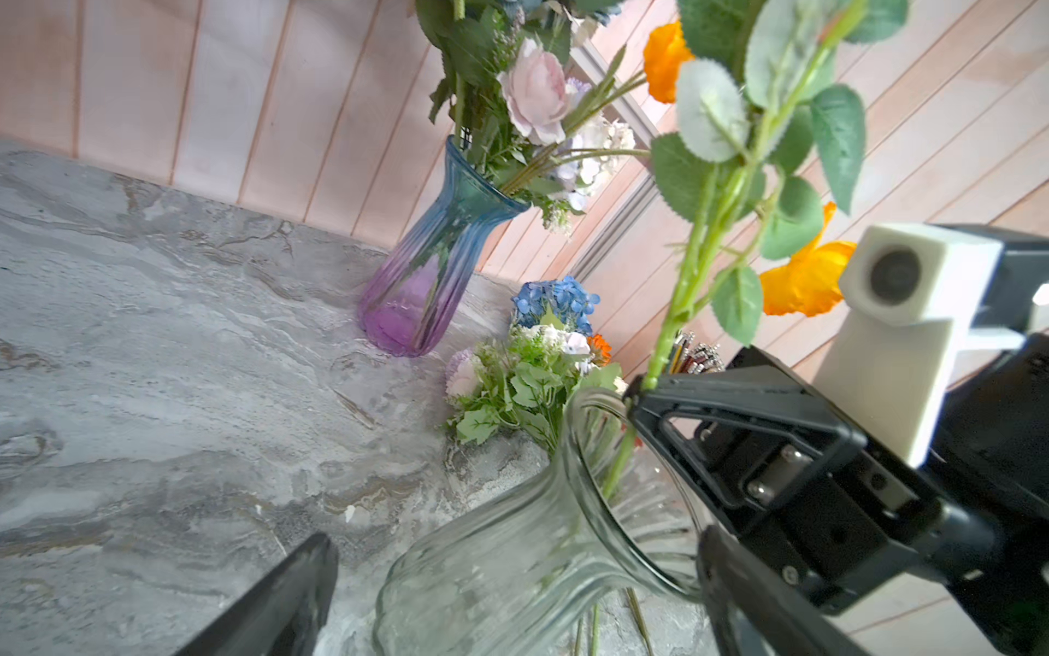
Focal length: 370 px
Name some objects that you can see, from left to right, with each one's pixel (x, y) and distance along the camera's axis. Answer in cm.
1. clear glass vase: [410, 303]; 39.7 cm
2. white flower: [464, 380]; 39.2 cm
3. flower bouquet: [526, 133]; 27.0 cm
4. pale pink rose: [536, 97]; 25.9 cm
5. flower bouquet: [550, 351]; 40.5 cm
6. white flower: [554, 339]; 40.9 cm
7. blue hydrangea flower: [566, 298]; 60.5 cm
8. white flower: [575, 343]; 45.2 cm
9. white flower: [591, 135]; 30.5 cm
10. white flower: [620, 136]; 32.6 cm

